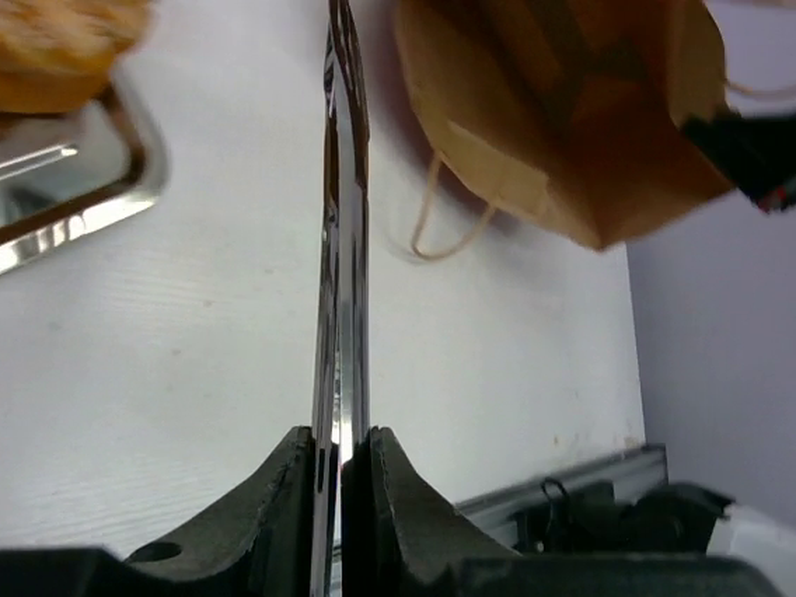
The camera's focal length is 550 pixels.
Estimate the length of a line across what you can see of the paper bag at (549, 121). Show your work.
Real size ≈ 22.4 cm
Edge pixels: (423, 128), (713, 113)
Size in pixels = √((713 - 423)² + (128 - 113)²) = 290 px
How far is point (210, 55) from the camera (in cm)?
34.9
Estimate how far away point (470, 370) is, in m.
0.51
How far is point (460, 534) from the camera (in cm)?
7.7
